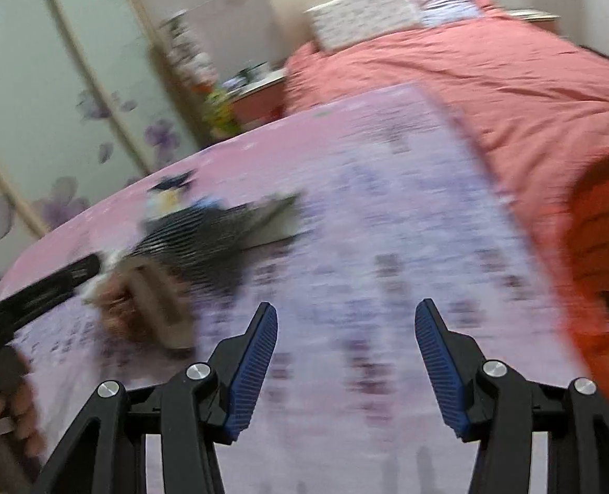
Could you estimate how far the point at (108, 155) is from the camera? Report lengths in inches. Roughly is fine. 53 inches
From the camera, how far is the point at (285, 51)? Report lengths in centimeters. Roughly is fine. 192 centimeters
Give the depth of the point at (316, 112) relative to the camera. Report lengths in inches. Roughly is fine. 17 inches
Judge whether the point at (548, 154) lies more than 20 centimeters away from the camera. Yep
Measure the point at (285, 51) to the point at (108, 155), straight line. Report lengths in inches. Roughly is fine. 53 inches
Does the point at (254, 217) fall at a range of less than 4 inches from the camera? Nope
